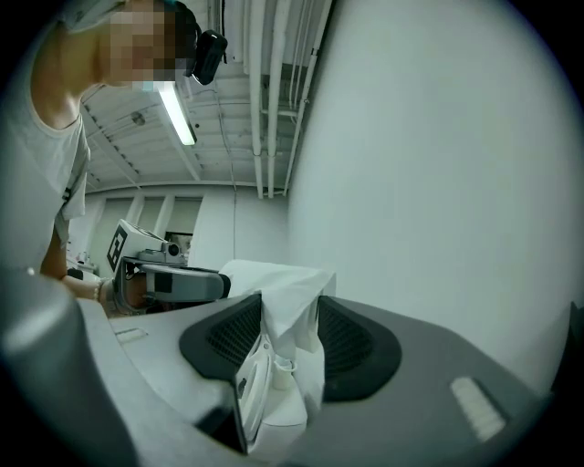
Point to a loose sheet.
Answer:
(281,278)

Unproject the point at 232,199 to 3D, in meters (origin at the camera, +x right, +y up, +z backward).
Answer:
(-1.099, 0.591, -2.396)

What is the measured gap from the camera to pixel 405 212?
22.1 centimetres

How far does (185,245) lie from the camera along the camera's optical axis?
229.5cm

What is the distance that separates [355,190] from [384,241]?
0.647 ft

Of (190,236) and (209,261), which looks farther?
(190,236)

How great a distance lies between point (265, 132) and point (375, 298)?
71.03 inches

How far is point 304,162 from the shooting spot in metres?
1.209

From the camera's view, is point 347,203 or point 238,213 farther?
point 238,213

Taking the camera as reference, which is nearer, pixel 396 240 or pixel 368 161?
pixel 396 240

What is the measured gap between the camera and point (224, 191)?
2.438 m

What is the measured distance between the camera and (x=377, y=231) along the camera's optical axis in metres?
0.303

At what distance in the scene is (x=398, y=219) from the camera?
0.785 feet

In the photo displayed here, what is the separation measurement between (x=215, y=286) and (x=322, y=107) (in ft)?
3.482

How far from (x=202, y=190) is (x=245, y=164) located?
3.665ft

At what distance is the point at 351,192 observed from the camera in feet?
1.390

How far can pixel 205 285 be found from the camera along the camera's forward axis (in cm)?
11.0

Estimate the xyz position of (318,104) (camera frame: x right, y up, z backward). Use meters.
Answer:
(0.191, 0.922, -0.782)
